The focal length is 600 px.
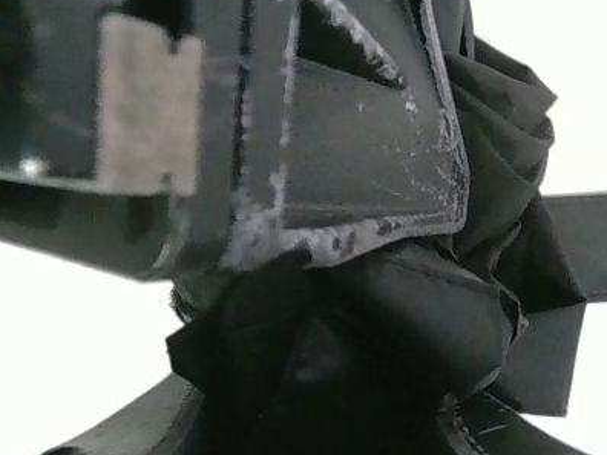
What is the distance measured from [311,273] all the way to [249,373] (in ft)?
0.065

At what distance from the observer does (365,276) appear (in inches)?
3.37

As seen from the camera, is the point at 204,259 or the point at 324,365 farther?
the point at 324,365

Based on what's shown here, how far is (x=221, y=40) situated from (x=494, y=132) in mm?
89

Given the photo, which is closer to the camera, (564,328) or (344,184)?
(344,184)

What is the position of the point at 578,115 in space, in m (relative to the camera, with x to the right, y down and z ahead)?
(0.079, -0.032, 0.172)

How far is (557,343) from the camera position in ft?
0.425

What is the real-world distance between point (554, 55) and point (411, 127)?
0.311ft

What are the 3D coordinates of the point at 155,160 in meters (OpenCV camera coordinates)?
(-0.012, -0.006, 0.051)

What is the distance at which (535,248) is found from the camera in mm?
129

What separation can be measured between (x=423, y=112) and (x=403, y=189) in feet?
0.047

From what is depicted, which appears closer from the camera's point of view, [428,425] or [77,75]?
[77,75]

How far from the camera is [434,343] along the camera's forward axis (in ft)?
0.305

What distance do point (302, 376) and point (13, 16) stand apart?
0.064m

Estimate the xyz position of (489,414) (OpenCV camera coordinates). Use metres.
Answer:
(0.030, 0.031, 0.096)

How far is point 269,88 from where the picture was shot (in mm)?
59

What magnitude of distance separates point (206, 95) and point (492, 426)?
2.63 inches

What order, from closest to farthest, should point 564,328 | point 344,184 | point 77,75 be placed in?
point 77,75 < point 344,184 < point 564,328

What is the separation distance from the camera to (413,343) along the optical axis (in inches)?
3.64

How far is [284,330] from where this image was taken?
0.301ft

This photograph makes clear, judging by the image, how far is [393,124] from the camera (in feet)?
0.311

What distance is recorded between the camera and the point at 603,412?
184 mm

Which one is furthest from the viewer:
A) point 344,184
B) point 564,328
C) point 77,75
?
point 564,328
